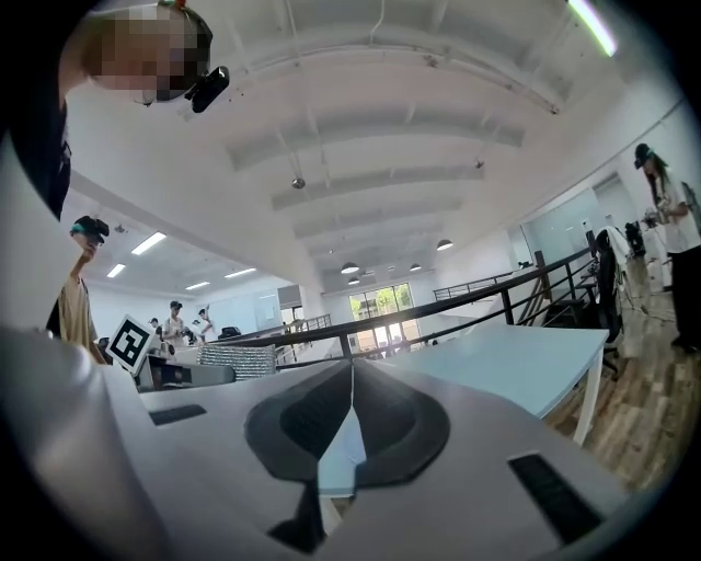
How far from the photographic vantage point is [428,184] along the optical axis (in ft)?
12.769

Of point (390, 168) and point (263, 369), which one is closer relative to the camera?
point (263, 369)

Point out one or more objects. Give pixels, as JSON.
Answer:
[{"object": "table", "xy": [515, 363]}]

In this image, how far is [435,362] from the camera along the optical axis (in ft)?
2.500

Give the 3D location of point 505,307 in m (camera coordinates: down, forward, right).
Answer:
(0.253, 1.129, 1.341)

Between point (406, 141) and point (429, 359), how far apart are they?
3664 mm

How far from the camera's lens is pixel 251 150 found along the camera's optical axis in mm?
2101

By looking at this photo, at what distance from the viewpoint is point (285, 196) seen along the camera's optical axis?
11.187ft

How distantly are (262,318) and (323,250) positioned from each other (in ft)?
10.921

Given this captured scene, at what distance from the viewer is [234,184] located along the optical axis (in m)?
2.256

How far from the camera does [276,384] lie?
0.067 meters

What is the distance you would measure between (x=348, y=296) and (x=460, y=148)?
6.422 meters

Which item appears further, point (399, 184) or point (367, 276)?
point (367, 276)

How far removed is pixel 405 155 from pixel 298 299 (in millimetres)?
5390

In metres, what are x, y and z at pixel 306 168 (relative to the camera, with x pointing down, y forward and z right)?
(-2.120, 2.773, -0.884)

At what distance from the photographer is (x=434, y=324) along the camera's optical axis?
253.37 inches

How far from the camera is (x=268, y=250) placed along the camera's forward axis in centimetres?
334.2

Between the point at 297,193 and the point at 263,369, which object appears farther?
the point at 297,193
